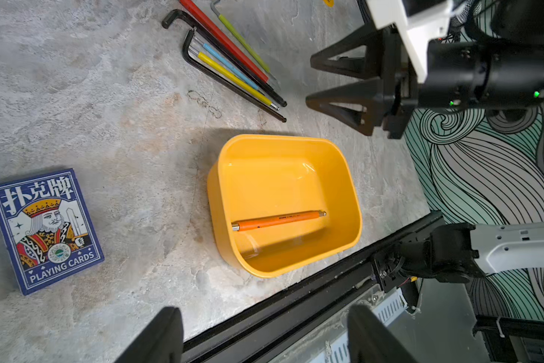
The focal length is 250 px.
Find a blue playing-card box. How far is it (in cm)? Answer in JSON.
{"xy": [44, 231], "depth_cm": 21.8}
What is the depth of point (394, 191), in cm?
62.5
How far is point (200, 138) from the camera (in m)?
0.352
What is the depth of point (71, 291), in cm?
23.3
